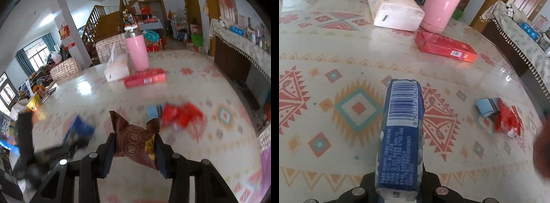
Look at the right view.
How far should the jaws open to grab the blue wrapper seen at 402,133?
2.4 cm

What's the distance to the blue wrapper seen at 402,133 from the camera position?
8.6 cm

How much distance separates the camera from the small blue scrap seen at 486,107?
22.1 cm

